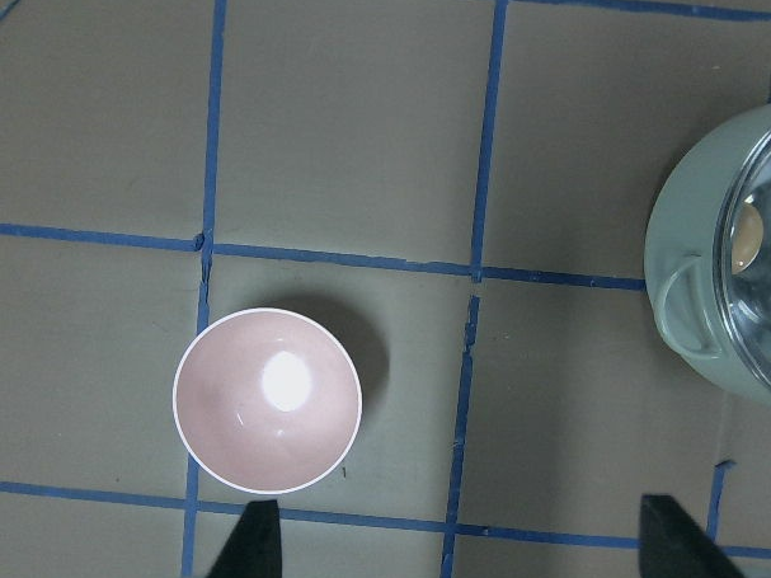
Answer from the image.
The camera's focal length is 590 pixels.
Operator check: the pot at <673, 238> left or right of TCP?

right

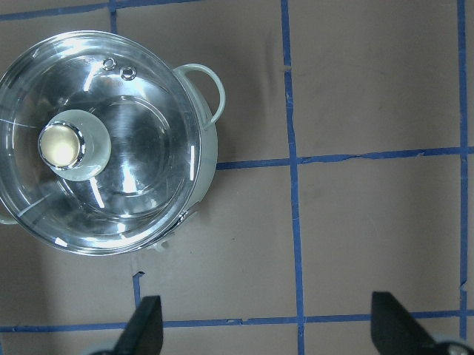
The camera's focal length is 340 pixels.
Operator check: the pot at <67, 145> left or right of TCP?

left

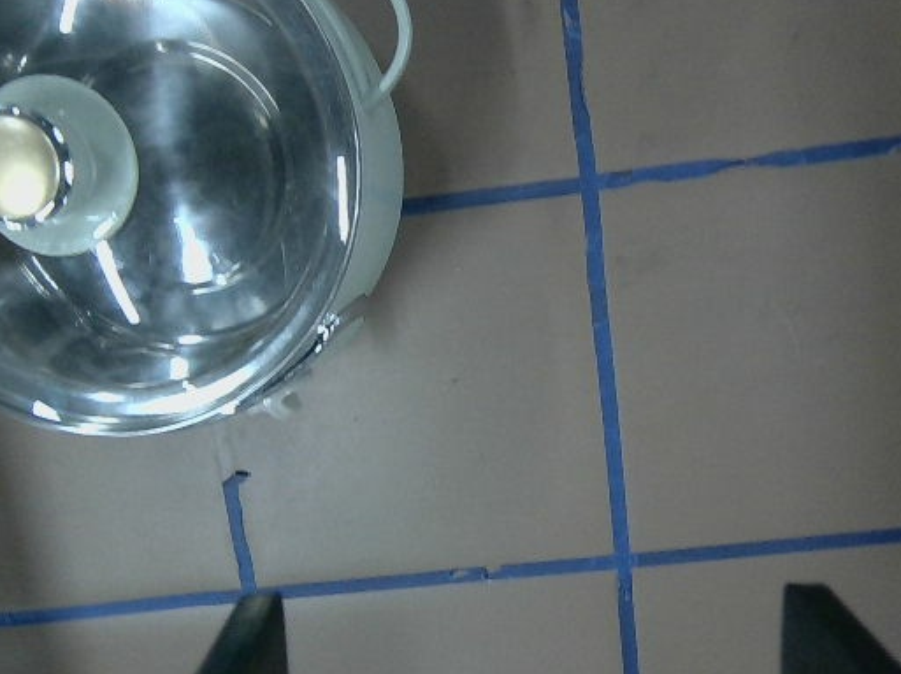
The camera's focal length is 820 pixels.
Operator check: the pot at <362, 207> left or right of TCP?

left

